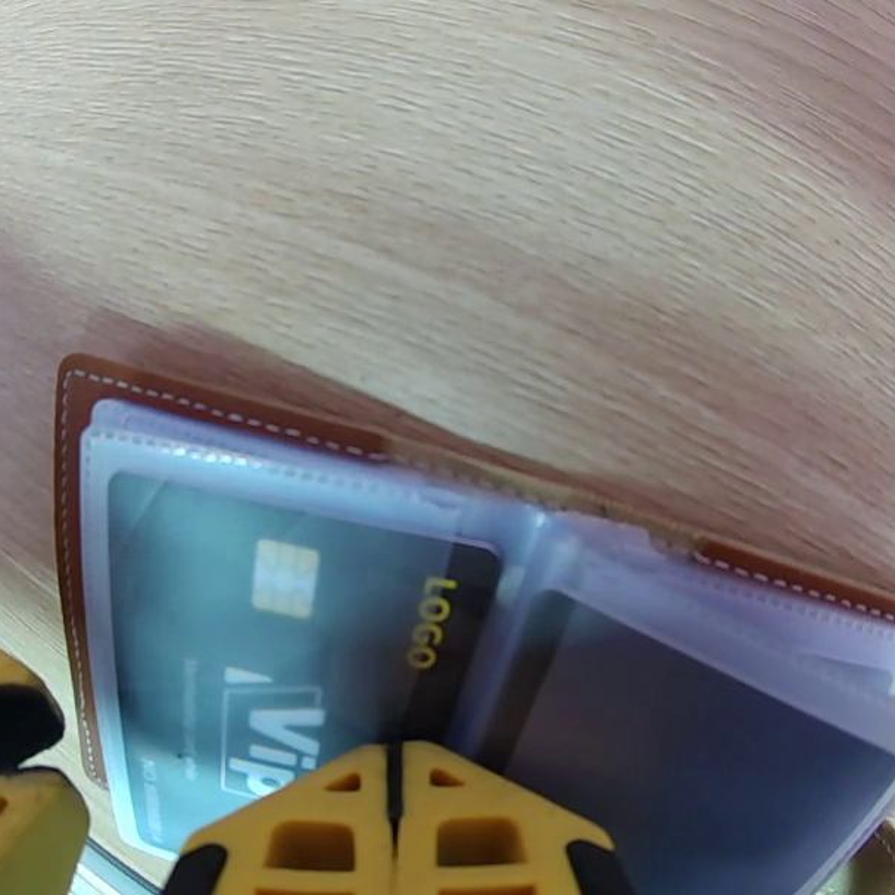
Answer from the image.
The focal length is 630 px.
Question: For the shortest reach from an image edge to the card holder near (876, 641), should the arm enter from the right or left edge?
Answer: Right

Question: If this photo were flipped vertically, which side would the dark credit card near (287, 638) be on, right or left?
Answer: Left

